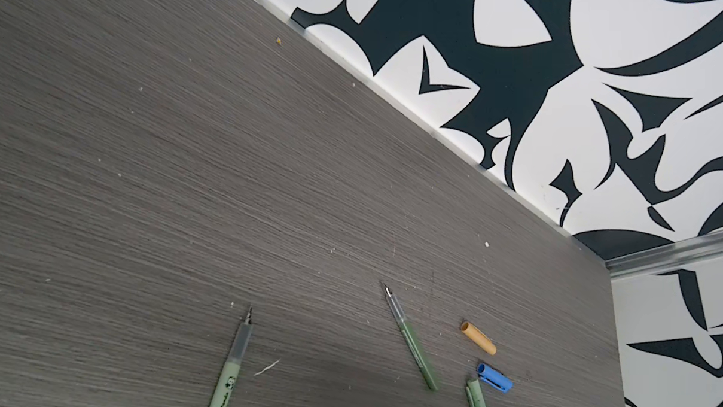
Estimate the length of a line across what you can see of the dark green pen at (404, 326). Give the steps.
Real size ~ 12.2 cm
Opposite edges: (384, 284), (436, 390)
Size in pixels = sqrt((436 - 384)**2 + (390 - 284)**2) = 118 px
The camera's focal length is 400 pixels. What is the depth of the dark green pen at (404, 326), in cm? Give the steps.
Depth = focal length * real size / size in pixels = 400 * 12.2 / 118 = 41.4 cm
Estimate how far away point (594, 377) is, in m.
0.673
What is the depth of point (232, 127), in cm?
36.6
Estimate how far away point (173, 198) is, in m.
0.317
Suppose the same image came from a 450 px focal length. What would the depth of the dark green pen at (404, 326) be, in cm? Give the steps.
Depth = focal length * real size / size in pixels = 450 * 12.2 / 118 = 46.5 cm
